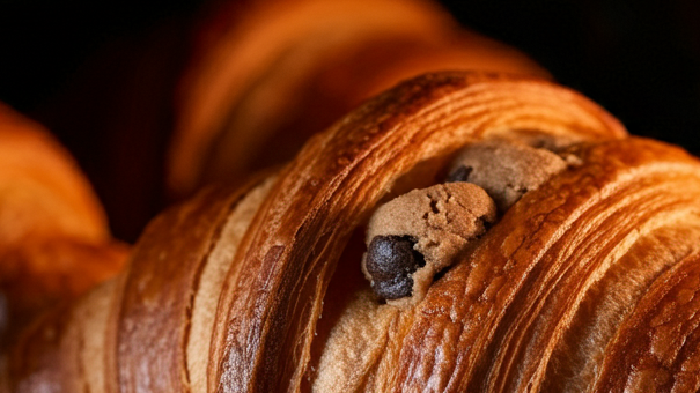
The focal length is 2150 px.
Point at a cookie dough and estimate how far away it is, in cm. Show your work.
Position in the image: (422, 237)
Opposite edges: (369, 282), (481, 188)
Size in pixels = √((481 − 369)² + (282 − 188)²) = 146 px
Physical size ≈ 2.1 cm
Depth = focal length × physical size / size in pixels = 2150 × 2.1 / 146 = 30.9 cm
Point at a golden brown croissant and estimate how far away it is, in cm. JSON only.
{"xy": [498, 357], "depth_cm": 30.2}
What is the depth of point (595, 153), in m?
0.325
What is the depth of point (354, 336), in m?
0.311
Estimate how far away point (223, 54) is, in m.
0.434
